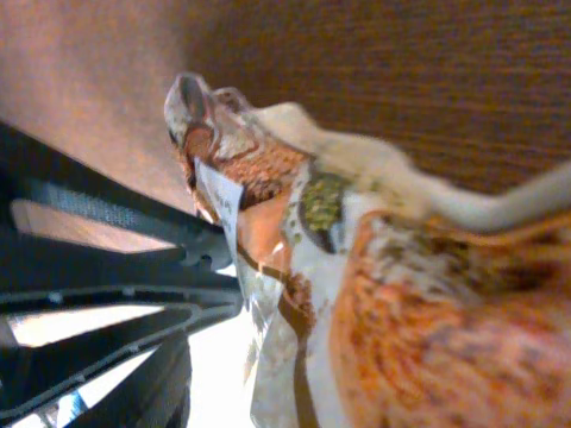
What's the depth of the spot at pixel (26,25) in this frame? Somewhere near 22.6 cm.
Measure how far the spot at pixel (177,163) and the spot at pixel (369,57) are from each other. Around 8.8 cm.
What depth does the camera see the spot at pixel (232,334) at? I'd estimate 15.4 cm.
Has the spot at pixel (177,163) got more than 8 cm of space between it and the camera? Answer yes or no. Yes
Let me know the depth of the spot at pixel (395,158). It's about 7.5 cm away.
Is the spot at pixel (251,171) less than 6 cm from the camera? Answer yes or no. No
